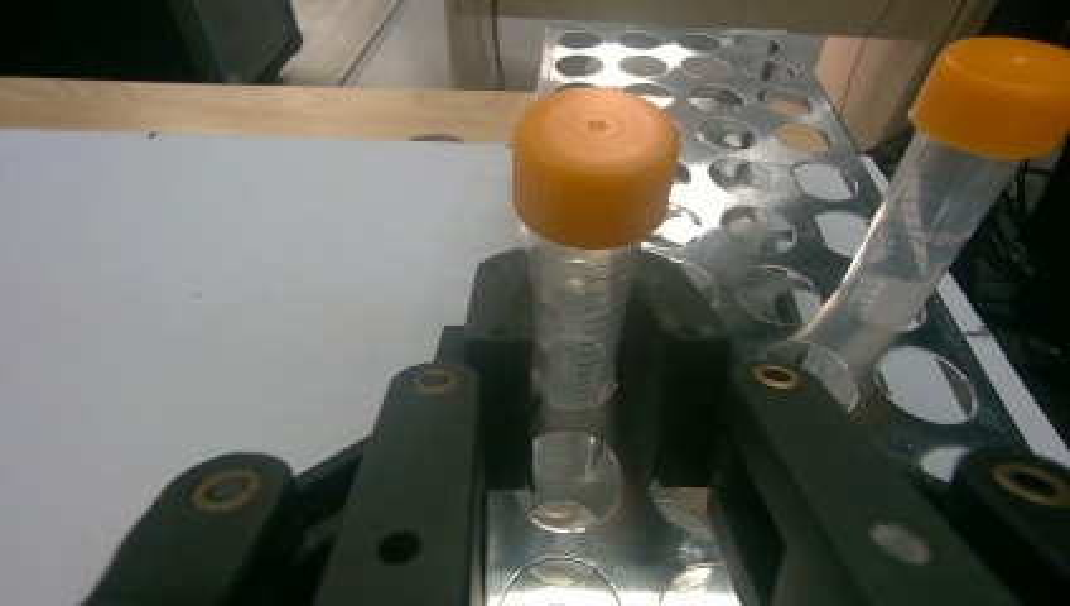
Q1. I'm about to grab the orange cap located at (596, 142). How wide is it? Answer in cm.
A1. around 1.7 cm

